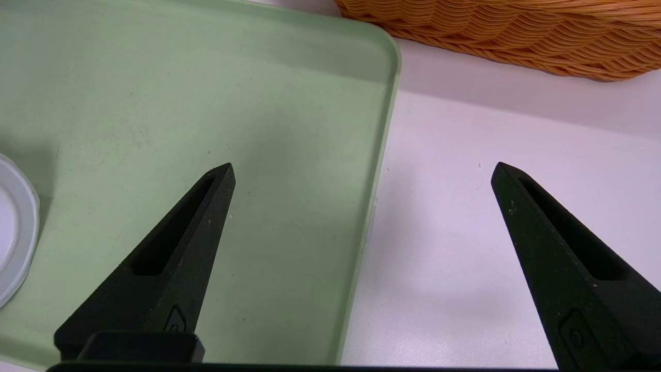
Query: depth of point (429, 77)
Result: 9.8 in
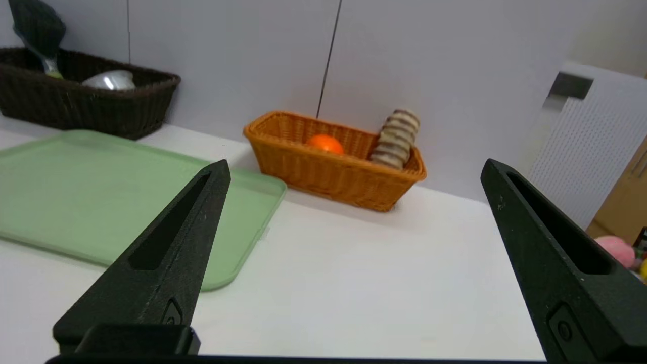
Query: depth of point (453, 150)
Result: 25.7 in
